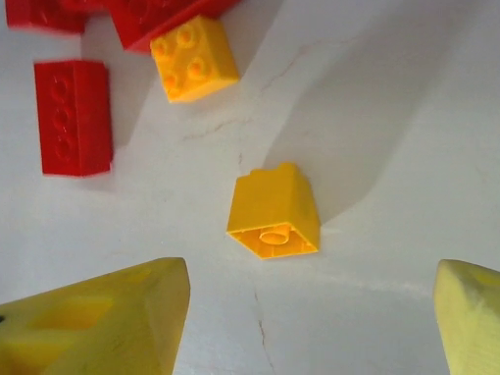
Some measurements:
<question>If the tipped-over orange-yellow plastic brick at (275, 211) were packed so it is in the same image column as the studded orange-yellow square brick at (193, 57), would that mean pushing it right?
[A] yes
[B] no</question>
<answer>B</answer>
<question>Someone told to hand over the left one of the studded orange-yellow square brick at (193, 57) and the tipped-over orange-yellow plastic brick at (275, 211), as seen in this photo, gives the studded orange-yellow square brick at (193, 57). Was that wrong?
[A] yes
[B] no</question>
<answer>B</answer>
